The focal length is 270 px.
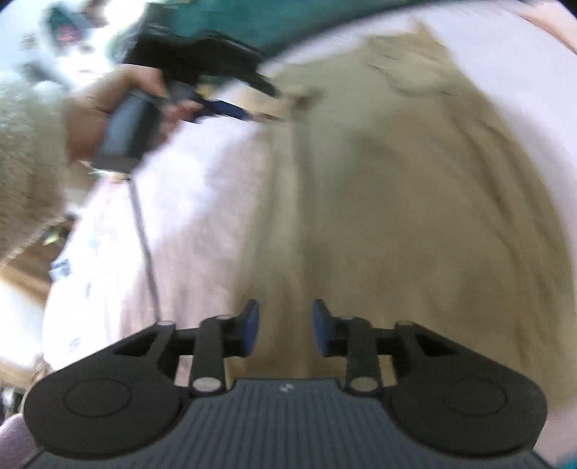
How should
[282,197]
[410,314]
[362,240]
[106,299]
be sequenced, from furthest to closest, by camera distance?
[106,299] → [282,197] → [362,240] → [410,314]

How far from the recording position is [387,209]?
0.727ft

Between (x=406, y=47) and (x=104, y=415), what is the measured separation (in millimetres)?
521

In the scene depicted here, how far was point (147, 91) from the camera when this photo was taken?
202mm

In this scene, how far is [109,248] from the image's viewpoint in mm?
446

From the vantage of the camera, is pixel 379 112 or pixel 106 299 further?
pixel 106 299

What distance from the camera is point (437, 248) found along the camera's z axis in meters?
0.185

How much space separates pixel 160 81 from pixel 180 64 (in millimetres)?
26

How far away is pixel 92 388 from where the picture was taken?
0.148 ft

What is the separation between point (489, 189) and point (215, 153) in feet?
1.288

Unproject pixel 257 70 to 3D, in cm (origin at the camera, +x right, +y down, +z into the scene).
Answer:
(-3.6, -17.6, 22.1)

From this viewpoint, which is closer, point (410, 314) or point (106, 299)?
point (410, 314)

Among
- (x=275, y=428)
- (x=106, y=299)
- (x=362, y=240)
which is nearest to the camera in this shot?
(x=275, y=428)

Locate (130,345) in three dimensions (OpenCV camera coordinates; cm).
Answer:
(-5.3, 3.1, 7.1)

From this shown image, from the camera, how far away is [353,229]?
230 millimetres

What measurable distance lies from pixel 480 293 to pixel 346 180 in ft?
0.532

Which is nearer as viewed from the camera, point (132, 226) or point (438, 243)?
point (438, 243)

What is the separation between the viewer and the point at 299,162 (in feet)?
0.982

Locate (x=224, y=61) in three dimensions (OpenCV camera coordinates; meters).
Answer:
(-0.066, -0.178, 0.203)

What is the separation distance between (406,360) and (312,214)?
199mm

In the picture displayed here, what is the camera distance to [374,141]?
25.9cm

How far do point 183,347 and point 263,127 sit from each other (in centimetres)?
37.0

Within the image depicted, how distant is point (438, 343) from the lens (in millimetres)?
75
